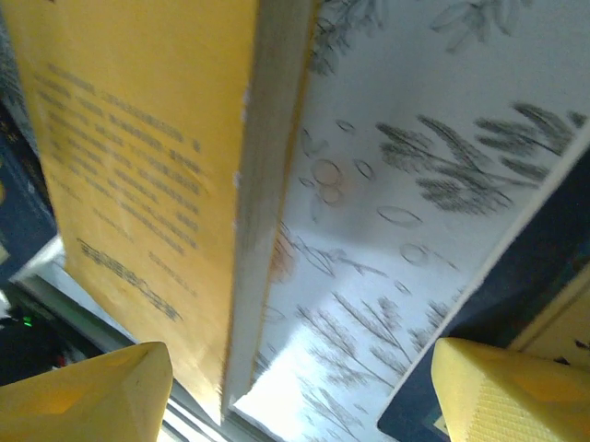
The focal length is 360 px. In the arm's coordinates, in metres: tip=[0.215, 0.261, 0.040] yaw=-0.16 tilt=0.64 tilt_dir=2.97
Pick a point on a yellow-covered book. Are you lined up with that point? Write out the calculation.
Yellow-covered book: at (162, 101)
Going straight down, the gripper lands at: (354, 301)
Offset right in the image ≈ -0.057 m
Offset up in the image ≈ 0.060 m
Image right, in the arm's axes = (cos(yaw), sin(yaw)) = (cos(-0.16), sin(-0.16)) = (0.987, -0.159)
Image up, in the arm's axes = (-sin(yaw), cos(yaw)) = (0.159, 0.987)
Move = offset right × image right + offset up × image up = -0.057 × (0.987, -0.159) + 0.060 × (0.159, 0.987) = (-0.047, 0.068) m
Target = tip + move = (0.215, 0.261) + (-0.047, 0.068) = (0.168, 0.329) m
Length of the move = √((-0.047)² + 0.068²) = 0.083 m
Lined up (within 0.02 m)? 0.083 ≥ 0.02, so no
